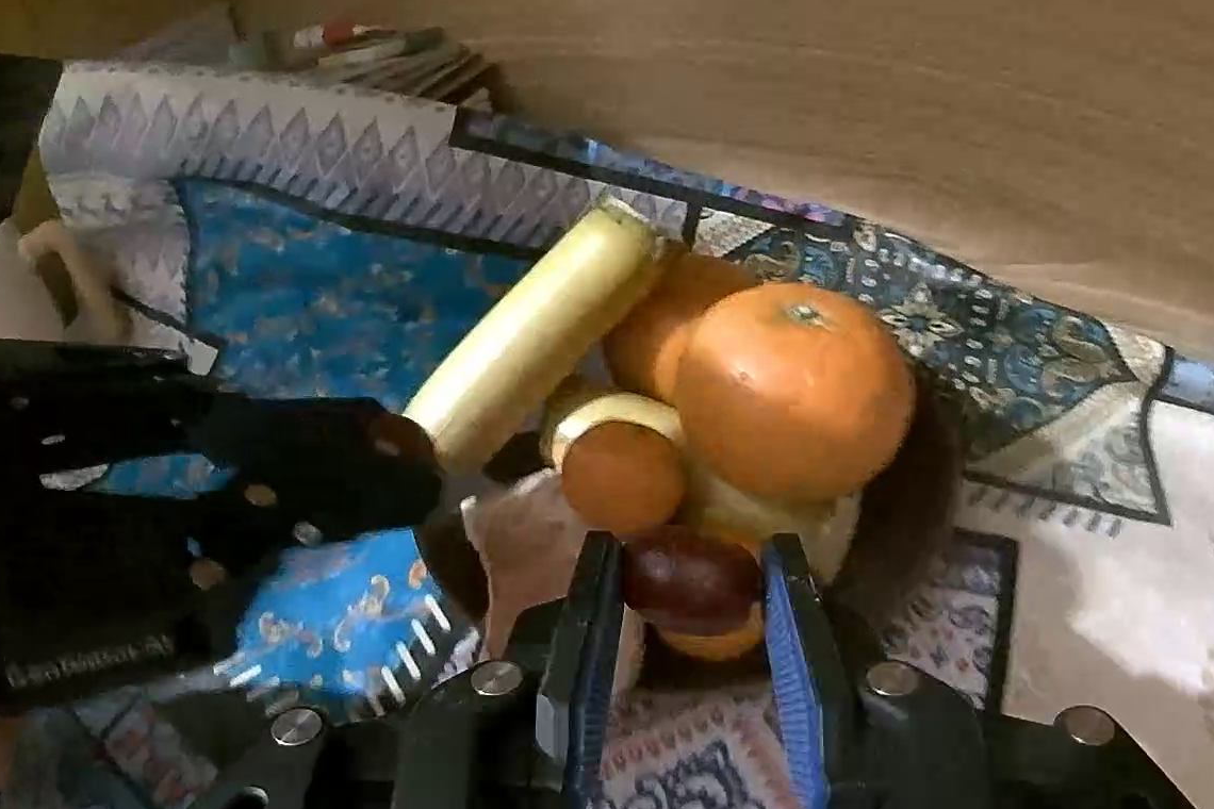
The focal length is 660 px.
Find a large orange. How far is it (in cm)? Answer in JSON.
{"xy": [796, 394], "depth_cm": 15.5}
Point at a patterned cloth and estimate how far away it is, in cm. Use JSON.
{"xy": [1174, 547], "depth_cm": 20.2}
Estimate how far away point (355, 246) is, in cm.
27.2
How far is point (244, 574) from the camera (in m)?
0.093
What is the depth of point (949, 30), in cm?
22.7
